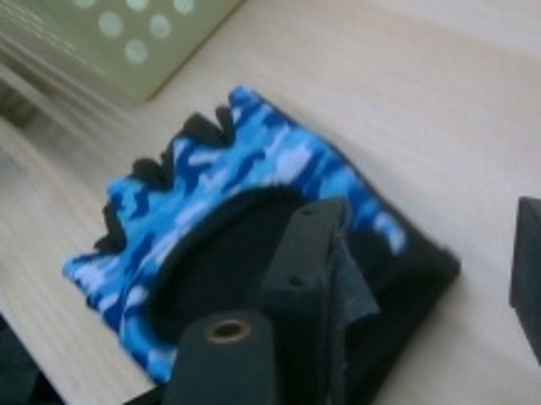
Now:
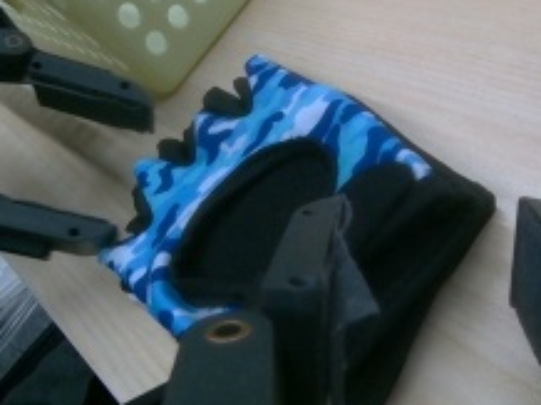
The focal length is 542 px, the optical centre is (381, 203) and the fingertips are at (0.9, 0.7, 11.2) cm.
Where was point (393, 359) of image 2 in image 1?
out of view
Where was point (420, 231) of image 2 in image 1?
[392, 296]
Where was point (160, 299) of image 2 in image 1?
[134, 337]
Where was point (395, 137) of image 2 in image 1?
[374, 198]
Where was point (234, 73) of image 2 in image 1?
[216, 96]
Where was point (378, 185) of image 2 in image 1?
[356, 244]
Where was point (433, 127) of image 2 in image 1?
[408, 182]
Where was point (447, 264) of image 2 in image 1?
[412, 326]
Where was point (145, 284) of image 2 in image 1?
[118, 316]
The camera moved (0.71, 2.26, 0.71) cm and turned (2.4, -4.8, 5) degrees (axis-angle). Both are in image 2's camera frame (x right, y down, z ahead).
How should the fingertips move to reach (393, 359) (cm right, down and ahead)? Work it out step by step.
In image 1: out of view, so can't triangulate
Depth by eye ≈ 13.5 cm
Right of the camera = (x - centre x) * depth / focal length = (393 - 381) * 13.5 / 542 = 0.3 cm
Down from the camera = (y - centre y) * depth / focal length = (359 - 203) * 13.5 / 542 = 3.9 cm
From the fingertips = (right, down, depth) - fingertips = (0.3, 3.9, 13.5) - (0.9, 0.7, 11.2) = (-0.6, 3.2, 2.3) cm
Between the fingers? no
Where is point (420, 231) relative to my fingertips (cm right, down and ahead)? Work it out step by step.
In image 1: (392, 296)
Lens distortion: small
Without the rotation = (392, 296) rotated by (-2.4, 4.8, -5) degrees = (447, 317)
Parallax in y = 317 - 231 = 86 px
Pixels from centre = 317 - 203 = 114 px
Depth = (focal length * move down - pixels from centre * move ahead) / parallax = (542 * 2.26 - 114 * 0.71) / 86 = (1224.92 - 80.94) / 86 = 1143.98 / 86 = 13.3 cm
Right of the camera = (x - centre x) * depth / focal length = (420 - 381) * 13.3 / 542 = 1.0 cm
Down from the camera = (y - centre y) * depth / focal length = (231 - 203) * 13.3 / 542 = 0.7 cm
From the fingertips = (right, down, depth) - fingertips = (1.0, 0.7, 13.3) - (0.9, 0.7, 11.2) = (0.1, 0.0, 2.1) cm
Between the fingers? no
